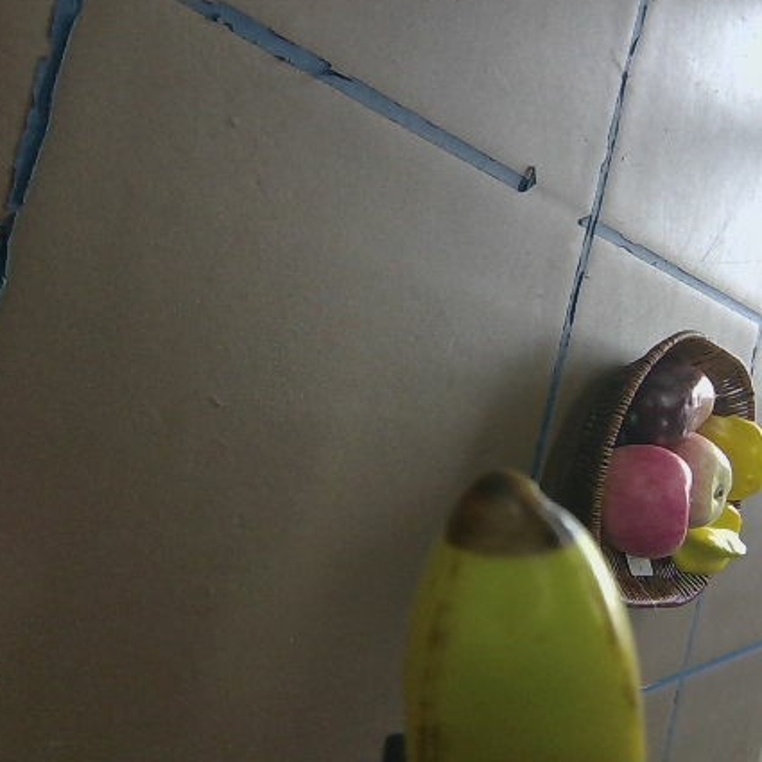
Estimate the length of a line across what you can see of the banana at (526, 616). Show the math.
Real span ~ 6.4 cm
Edge pixels: (413, 616), (626, 616)
Apparent span = 626 - 413 = 213 px
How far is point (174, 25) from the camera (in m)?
0.336
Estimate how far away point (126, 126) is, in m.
0.328
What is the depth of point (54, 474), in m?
0.329
